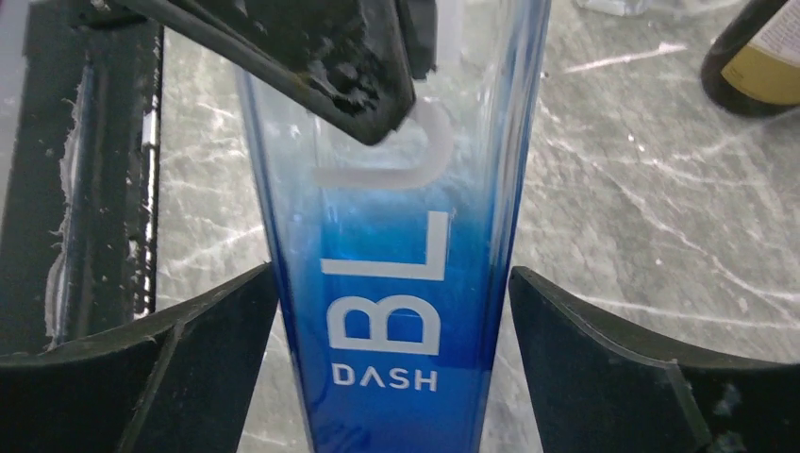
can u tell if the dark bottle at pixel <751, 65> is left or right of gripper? Hmm, right.
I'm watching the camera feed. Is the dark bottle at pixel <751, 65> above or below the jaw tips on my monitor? In the image, the dark bottle at pixel <751, 65> is above the jaw tips.
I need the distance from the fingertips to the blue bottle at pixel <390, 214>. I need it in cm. I estimate 5.8 centimeters.
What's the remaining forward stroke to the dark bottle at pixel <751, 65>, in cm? 17.0 centimeters along the approach axis.
